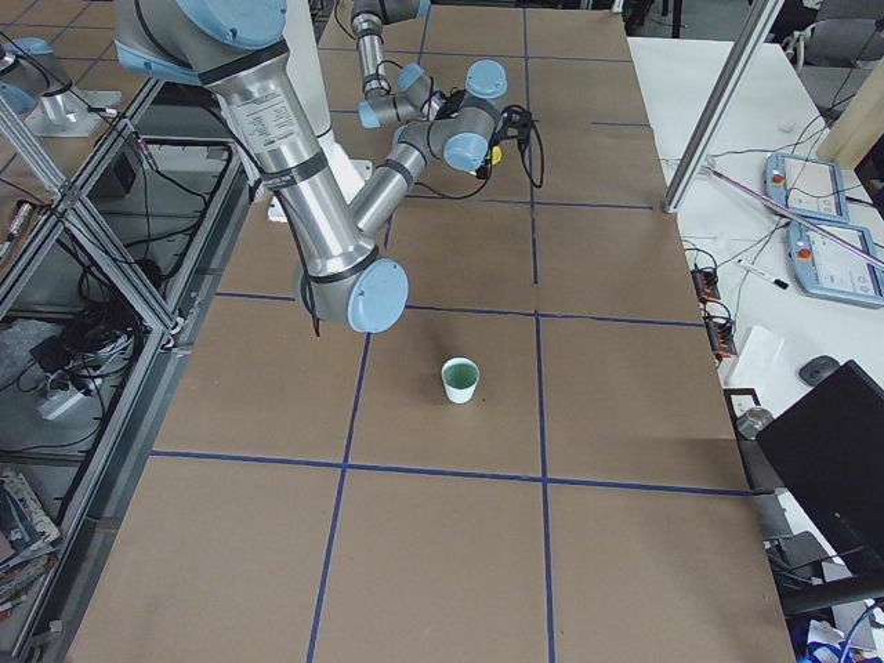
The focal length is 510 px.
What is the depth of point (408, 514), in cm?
97.0
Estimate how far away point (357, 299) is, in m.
0.748
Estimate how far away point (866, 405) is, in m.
0.746
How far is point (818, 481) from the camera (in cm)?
87.5
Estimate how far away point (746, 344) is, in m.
1.292
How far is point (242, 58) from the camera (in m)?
0.580
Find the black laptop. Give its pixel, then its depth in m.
(828, 452), 0.830 m
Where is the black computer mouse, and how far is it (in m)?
(818, 368), 1.224 m
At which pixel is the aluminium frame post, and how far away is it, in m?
(760, 24), 1.015 m
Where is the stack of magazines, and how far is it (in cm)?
(29, 537), 152.3 cm
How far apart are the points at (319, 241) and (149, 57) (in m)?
0.299
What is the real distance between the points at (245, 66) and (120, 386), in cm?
176.4
